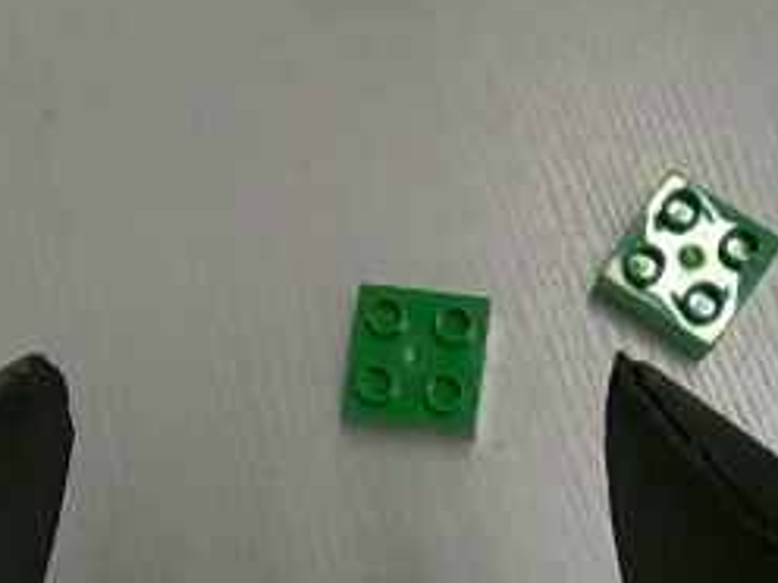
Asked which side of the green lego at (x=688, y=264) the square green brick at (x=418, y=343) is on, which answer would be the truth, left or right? left
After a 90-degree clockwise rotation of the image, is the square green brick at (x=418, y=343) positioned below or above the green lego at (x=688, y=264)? above
